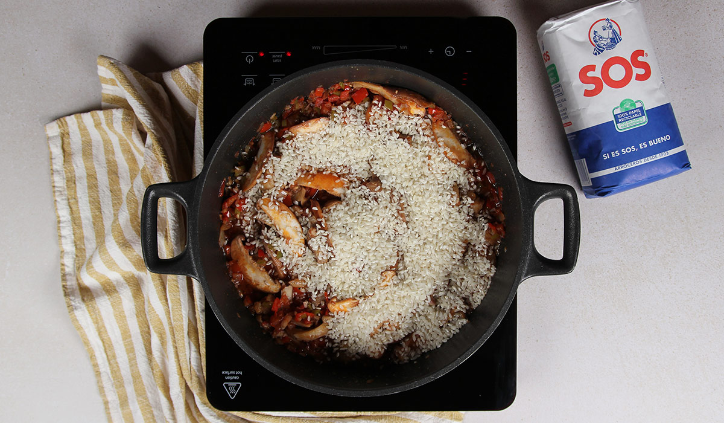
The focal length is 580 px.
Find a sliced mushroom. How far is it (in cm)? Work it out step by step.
Pixel: (399, 97)
Edges: (352, 82), (431, 107)
Apparent span = √((431 - 352)² + (107 - 82)²) = 83 px
Real span ≈ 7.3 cm
Depth = focal length × real span / apparent span = 580 × 7.3 / 83 = 51.0 cm
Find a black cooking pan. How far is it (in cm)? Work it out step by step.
Pixel: (358, 376)
Edges: (145, 238), (579, 231)
Apparent span = √((579 - 145)² + (238 - 231)²) = 434 px
Real span ≈ 36.5 cm
Depth = focal length × real span / apparent span = 580 × 36.5 / 434 = 48.8 cm
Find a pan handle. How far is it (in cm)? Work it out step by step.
Pixel: (568, 228)
Edges: (553, 184), (554, 274)
Apparent span = √((554 - 553)² + (274 - 184)²) = 90 px
Real span ≈ 7.1 cm
Depth = focal length × real span / apparent span = 580 × 7.1 / 90 = 45.8 cm
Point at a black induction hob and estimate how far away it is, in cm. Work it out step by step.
Pixel: (339, 40)
Edges: (359, 17), (362, 409)
Apparent span = √((362 - 359)² + (409 - 17)²) = 392 px
Real span ≈ 36.3 cm
Depth = focal length × real span / apparent span = 580 × 36.3 / 392 = 53.7 cm
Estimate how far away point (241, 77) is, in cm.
53.6
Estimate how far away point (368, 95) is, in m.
0.53
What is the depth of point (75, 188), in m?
0.59
